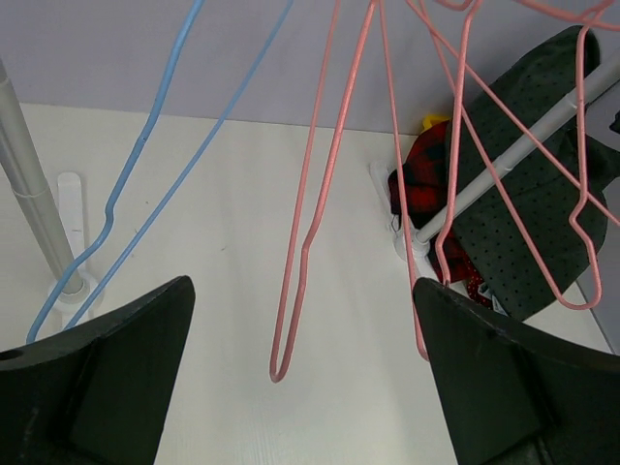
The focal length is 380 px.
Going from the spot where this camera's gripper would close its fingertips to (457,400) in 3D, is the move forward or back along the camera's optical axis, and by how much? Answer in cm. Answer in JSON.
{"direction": "back", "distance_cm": 4.1}

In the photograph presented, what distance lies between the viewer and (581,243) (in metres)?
0.578

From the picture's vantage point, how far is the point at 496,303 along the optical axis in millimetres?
638

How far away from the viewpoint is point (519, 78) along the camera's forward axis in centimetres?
58.4

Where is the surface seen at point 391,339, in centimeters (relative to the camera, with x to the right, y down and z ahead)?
(12.8, 16.5, 60.1)

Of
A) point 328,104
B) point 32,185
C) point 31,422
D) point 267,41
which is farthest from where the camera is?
point 328,104

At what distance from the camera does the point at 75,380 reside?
73 mm

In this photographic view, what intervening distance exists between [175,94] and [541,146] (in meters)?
0.558

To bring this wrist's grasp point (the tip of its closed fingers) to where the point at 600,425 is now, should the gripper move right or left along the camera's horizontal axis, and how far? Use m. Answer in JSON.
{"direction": "right", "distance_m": 0.047}

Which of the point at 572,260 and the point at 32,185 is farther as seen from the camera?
the point at 572,260

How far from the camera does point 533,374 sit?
0.237ft

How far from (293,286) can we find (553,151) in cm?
44.6

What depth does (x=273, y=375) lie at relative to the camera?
0.516m

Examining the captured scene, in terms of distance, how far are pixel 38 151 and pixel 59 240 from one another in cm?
32.3

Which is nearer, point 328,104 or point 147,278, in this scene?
point 147,278

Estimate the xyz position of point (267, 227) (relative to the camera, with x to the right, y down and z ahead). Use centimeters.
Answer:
(-7.2, -1.5, 62.9)

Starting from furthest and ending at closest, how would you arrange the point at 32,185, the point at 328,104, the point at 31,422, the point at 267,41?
the point at 328,104
the point at 267,41
the point at 32,185
the point at 31,422

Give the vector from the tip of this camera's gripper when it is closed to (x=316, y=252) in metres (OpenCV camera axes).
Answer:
(0.010, 0.008, 0.486)

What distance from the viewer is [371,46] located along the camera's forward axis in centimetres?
62.8

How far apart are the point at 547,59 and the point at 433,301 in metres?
0.614

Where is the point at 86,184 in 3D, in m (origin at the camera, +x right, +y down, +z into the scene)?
(-0.342, -0.078, 0.569)

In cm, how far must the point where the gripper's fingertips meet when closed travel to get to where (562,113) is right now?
40.0

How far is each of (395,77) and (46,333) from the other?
678mm

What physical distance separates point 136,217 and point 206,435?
12.75 inches

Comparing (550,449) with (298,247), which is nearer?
(550,449)

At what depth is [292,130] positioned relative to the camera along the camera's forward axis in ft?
2.470

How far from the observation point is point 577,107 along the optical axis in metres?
0.390
